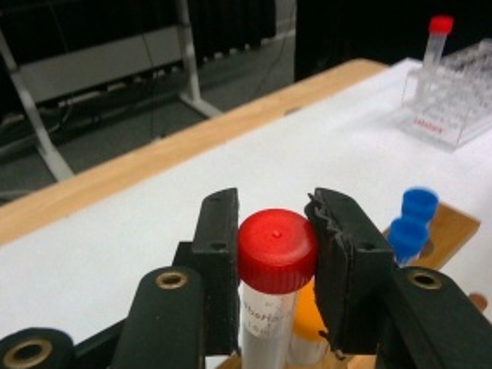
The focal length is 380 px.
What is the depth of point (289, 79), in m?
2.165
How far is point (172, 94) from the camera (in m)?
2.077
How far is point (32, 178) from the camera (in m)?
1.542
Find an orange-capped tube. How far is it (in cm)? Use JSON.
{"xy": [308, 347], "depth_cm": 14.4}
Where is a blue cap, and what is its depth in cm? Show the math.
Position in the image: (407, 232)
Edges: (408, 218), (408, 258)
Apparent span = 258 − 218 = 40 px
Physical span ≈ 1.8 cm
Distance = focal length × physical span ÷ apparent span = 380 × 1.8 ÷ 40 = 17.1 cm
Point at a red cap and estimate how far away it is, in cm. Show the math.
Position in the image: (277, 241)
Edges: (277, 209), (277, 293)
Apparent span = 293 − 209 = 84 px
Physical span ≈ 2.1 cm
Distance = focal length × physical span ÷ apparent span = 380 × 2.1 ÷ 84 = 9.5 cm
